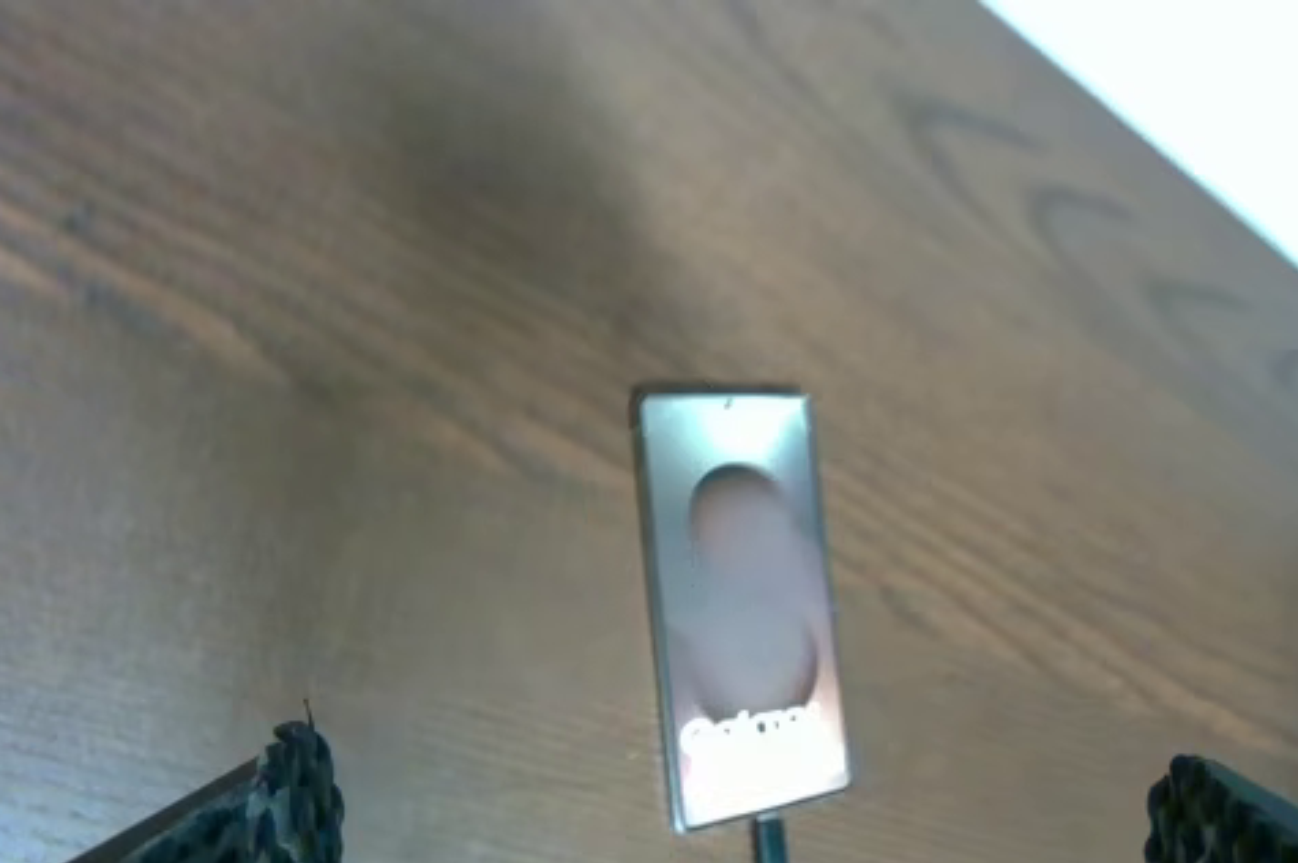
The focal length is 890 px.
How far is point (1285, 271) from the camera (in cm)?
62.1
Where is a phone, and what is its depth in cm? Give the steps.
Pixel: (741, 613)
Edges: (717, 389), (762, 810)
Size in the image = √((762 − 717)² + (810 − 389)²) = 423 px
Actual size ≈ 16.2 cm
Distance from the camera = focal length × actual size ÷ size in the image = 890 × 16.2 ÷ 423 = 34.1 cm
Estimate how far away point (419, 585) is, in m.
0.29
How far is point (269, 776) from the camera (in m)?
0.08
